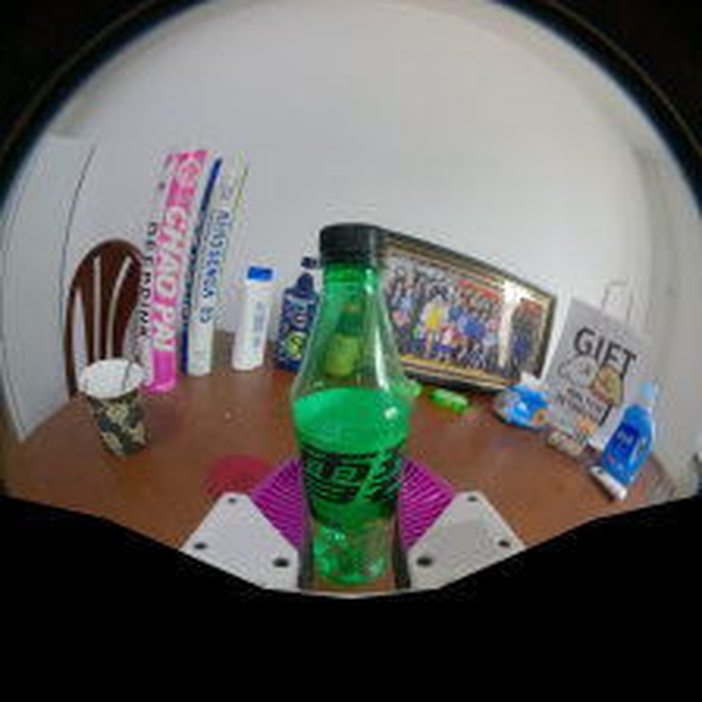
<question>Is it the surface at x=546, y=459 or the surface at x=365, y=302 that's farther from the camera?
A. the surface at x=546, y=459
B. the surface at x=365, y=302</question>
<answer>A</answer>
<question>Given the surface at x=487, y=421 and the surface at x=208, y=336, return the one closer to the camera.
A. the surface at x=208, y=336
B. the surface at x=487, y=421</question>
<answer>A</answer>
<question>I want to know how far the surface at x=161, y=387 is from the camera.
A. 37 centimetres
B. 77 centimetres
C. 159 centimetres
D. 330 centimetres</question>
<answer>A</answer>
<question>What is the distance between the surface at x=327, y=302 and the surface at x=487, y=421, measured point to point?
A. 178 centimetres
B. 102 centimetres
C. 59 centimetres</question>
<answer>C</answer>
